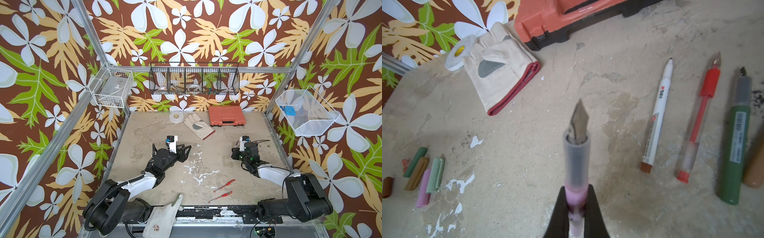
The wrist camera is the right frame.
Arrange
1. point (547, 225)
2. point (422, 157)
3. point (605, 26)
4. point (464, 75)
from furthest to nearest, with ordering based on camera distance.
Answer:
point (464, 75)
point (422, 157)
point (605, 26)
point (547, 225)

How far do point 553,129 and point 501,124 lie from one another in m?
0.108

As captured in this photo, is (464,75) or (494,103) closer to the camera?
(494,103)

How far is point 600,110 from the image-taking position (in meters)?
0.178

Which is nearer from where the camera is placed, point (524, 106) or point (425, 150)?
point (524, 106)

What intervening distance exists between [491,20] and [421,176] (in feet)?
1.386

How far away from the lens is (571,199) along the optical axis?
7.2cm

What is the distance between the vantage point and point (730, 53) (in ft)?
0.480

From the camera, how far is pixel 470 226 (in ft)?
0.610

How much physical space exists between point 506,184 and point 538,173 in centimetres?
5.2

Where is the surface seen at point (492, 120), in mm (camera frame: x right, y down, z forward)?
(-147, 2, 249)

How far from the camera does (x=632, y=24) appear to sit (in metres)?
0.211

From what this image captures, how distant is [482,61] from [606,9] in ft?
0.951

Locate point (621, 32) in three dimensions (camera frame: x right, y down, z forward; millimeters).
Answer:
(78, -127, 213)

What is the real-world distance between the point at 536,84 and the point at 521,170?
136mm

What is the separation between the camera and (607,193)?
14.1 cm

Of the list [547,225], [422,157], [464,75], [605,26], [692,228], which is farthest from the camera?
[464,75]

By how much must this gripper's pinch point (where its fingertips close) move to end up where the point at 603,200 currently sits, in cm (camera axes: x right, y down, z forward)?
(3.2, 2.9, 4.5)

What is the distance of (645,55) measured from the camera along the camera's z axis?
183 millimetres

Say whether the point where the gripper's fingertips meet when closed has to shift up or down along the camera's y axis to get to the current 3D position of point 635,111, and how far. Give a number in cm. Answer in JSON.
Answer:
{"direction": "up", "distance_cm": 5.9}

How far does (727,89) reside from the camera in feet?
0.439

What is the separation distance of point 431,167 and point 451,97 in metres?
0.158

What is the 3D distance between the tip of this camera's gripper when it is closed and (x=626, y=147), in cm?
8.4

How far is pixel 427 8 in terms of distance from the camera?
1.270ft

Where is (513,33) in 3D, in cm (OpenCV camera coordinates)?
(-15.0, -20.2, 34.0)

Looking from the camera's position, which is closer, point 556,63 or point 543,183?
point 543,183

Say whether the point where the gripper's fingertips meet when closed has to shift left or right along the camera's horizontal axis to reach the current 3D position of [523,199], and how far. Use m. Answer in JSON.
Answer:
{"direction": "left", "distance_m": 0.063}
